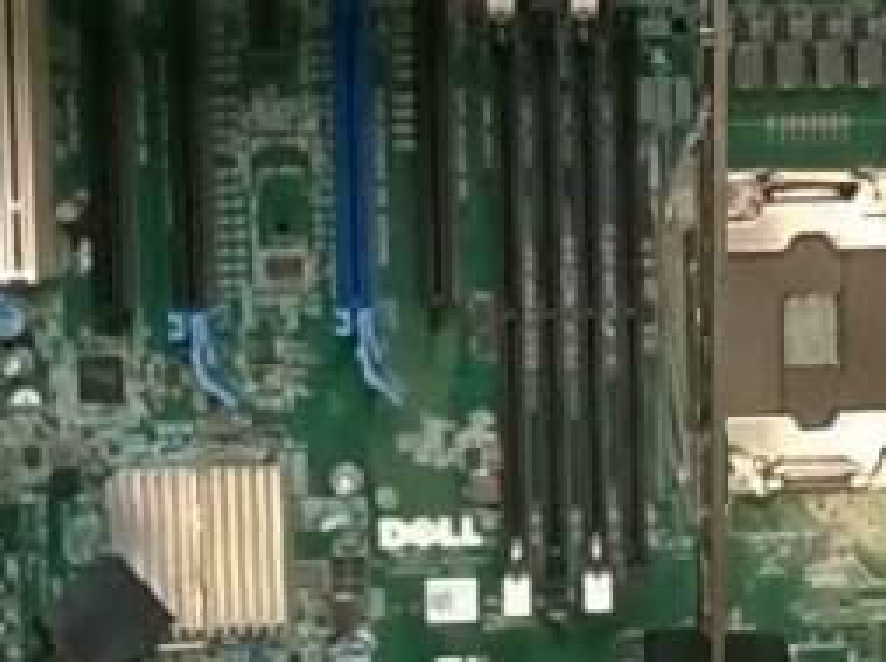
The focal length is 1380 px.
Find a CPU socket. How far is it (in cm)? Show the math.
Location: (838, 313)
Edges: (835, 173), (835, 488)
Span in the image = 488 - 173 = 315 px
True span: about 8.3 cm
Distance = focal length * true span / span in the image = 1380 * 8.3 / 315 = 36.4 cm
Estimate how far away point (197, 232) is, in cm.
35.0
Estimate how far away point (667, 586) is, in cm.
36.5
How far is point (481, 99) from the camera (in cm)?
35.9
